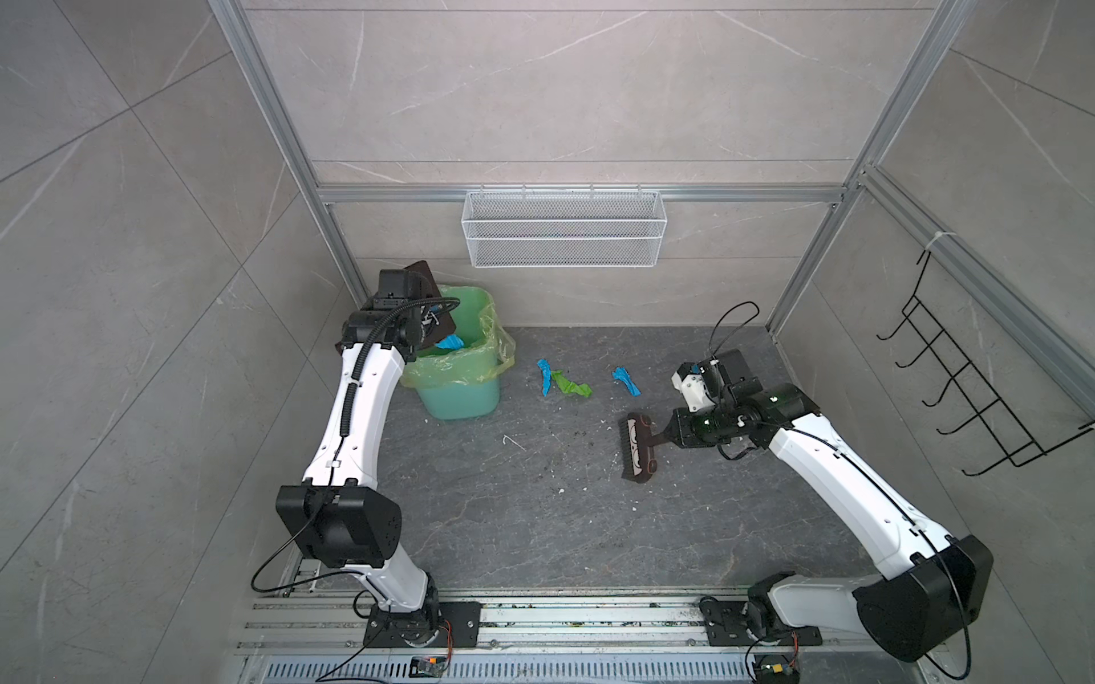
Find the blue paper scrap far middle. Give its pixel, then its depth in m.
(621, 373), 1.107 m
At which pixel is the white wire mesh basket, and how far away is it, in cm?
(500, 229), 91.3 cm
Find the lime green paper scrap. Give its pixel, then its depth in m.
(580, 389), 1.069 m
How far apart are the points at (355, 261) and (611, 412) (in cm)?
77.4
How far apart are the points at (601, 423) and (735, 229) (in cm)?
58.3
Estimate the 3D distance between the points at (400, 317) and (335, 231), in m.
0.61
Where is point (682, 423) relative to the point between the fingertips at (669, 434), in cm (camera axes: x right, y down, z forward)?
-0.6, -3.5, -10.3
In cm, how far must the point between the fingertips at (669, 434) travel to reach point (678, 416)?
11.2
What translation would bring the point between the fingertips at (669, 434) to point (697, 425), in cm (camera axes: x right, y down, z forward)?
1.6, -3.4, -11.3
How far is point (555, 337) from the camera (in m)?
1.22
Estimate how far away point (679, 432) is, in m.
0.69
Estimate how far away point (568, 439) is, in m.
1.00
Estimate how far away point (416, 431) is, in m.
1.01
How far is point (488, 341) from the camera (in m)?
0.85
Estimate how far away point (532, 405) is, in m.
1.06
